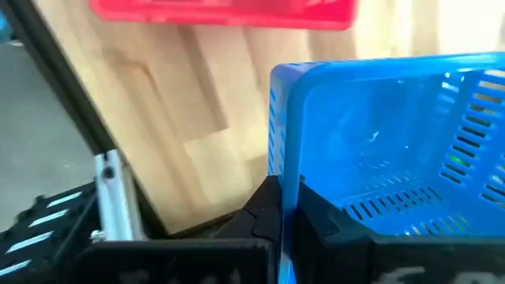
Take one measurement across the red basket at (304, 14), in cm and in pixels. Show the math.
Actual size ≈ 14.6 cm
Edges: (98, 14), (354, 14)
Size in the image = 354 - 98 = 256 px
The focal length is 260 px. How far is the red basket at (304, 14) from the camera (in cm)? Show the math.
Distance = focal length * actual size / size in the image = 260 * 14.6 / 256 = 14.8 cm
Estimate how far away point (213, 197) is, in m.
0.257
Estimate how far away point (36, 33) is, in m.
0.177
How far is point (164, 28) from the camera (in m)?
0.192
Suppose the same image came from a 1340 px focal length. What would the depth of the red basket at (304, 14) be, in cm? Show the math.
Distance = focal length * actual size / size in the image = 1340 * 14.6 / 256 = 76.4 cm
